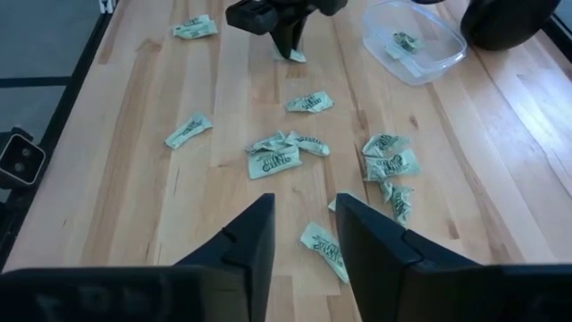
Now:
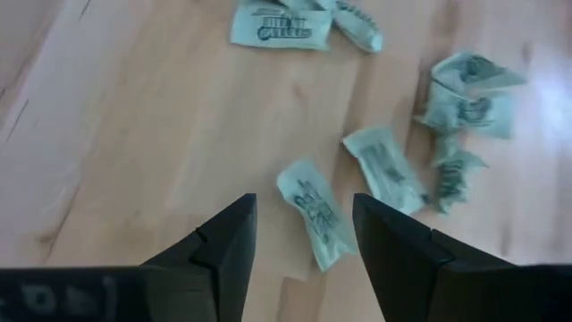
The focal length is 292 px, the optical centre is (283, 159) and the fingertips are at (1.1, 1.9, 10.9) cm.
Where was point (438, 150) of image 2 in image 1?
[384, 192]
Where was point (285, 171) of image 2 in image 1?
[304, 233]
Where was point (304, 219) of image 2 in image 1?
[323, 256]
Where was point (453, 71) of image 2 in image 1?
[374, 147]
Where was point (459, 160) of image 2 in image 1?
[398, 192]
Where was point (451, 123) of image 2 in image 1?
[382, 174]
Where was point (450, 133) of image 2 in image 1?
[384, 180]
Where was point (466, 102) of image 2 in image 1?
[388, 160]
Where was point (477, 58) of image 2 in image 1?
[383, 136]
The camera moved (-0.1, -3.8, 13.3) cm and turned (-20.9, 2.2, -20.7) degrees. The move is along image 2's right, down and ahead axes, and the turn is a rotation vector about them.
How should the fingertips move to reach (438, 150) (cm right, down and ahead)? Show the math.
Match in image 1: (384, 192)
Lens distortion: small
Corrected for the turn = (384, 192) rotated by (20.9, -2.2, 20.7) degrees = (373, 118)
Parallax in x = 373 - 438 = -65 px
Pixels from centre = 373 - 283 = 90 px
Depth = (focal length · move right - pixels from centre · move ahead) / parallax = (292 · (-0.1) - 90 · 13.3) / (-65) = (-29.2 - 1197) / (-65) = -1226.2 / (-65) = 18.9 cm
Right of the camera = (x - centre x) · depth / focal length = (438 - 283) · 18.9 / 292 = 10.0 cm
Down from the camera = (y - centre y) · depth / focal length = (150 - 159) · 18.9 / 292 = -0.6 cm
Offset = (right, down, depth) - fingertips = (10.0, -0.6, 18.9) - (1.1, 1.9, 10.9) = (8.9, -2.5, 8.0) cm
Between the fingers? no
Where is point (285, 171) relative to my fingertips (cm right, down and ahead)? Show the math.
Match in image 1: (304, 233)
Lens distortion: small
Corrected for the turn = (304, 233) rotated by (20.9, -2.2, 20.7) degrees = (285, 128)
Parallax in y = 128 - 171 = -43 px
Pixels from centre = 128 - 159 = -31 px
Depth = (focal length · move down - pixels from centre · move ahead) / parallax = (292 · (-3.8) - (-31) · 13.3) / (-43) = (-1109.6 - (-412.3)) / (-43) = -697.3 / (-43) = 16.2 cm
Right of the camera = (x - centre x) · depth / focal length = (285 - 283) · 16.2 / 292 = 0.1 cm
Down from the camera = (y - centre y) · depth / focal length = (171 - 159) · 16.2 / 292 = 0.7 cm
Offset = (right, down, depth) - fingertips = (0.1, 0.7, 16.2) - (1.1, 1.9, 10.9) = (-1.0, -1.2, 5.3) cm
Between the fingers? no
